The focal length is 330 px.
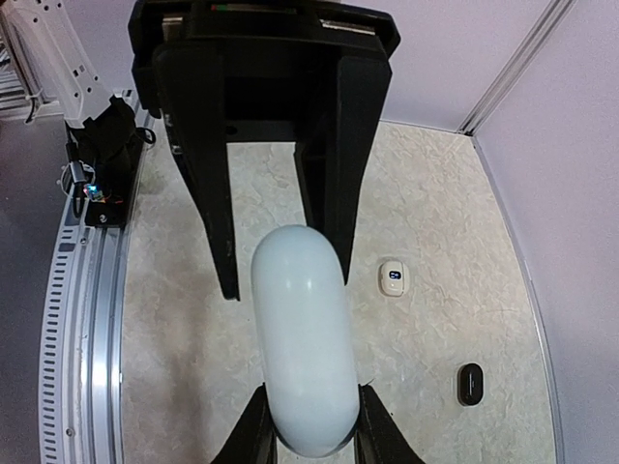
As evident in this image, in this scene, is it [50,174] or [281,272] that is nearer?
[281,272]

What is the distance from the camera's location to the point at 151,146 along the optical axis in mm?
518

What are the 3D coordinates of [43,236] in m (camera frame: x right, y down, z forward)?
(-0.420, 0.009, 0.399)

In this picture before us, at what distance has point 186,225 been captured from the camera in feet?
1.531

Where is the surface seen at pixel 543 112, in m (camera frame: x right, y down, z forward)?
(0.477, -0.243, 0.532)

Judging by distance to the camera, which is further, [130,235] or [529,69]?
[529,69]

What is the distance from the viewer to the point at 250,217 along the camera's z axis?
497 millimetres

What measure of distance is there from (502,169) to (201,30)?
75.8 cm

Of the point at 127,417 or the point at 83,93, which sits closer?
the point at 83,93

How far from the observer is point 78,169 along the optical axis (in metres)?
0.361

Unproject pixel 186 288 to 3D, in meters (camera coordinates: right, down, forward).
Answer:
(-0.170, 0.079, 0.425)

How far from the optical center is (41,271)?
0.376 metres

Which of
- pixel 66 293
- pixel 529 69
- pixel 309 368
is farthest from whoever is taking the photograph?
pixel 529 69

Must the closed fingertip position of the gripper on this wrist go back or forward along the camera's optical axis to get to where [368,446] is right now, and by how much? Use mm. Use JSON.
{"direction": "back", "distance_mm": 30}

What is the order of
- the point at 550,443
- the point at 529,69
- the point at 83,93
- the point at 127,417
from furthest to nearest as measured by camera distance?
the point at 529,69
the point at 550,443
the point at 127,417
the point at 83,93

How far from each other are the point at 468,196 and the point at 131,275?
629mm

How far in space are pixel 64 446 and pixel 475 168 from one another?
35.42 inches

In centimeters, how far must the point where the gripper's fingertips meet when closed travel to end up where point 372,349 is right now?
37.6

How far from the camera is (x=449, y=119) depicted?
749 mm

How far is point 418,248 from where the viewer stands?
53.7cm

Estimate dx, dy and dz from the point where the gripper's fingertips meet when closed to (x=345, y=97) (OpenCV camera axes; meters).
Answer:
(0.010, -0.095, 0.005)

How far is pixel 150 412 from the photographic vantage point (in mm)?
338

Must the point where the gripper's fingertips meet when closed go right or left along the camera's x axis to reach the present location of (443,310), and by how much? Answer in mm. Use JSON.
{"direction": "right", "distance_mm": 212}

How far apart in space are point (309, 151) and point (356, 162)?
0.037 m

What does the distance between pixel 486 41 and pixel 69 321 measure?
0.884 metres

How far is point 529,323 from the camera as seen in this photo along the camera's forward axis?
51.7 centimetres

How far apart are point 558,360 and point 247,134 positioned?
0.684 metres
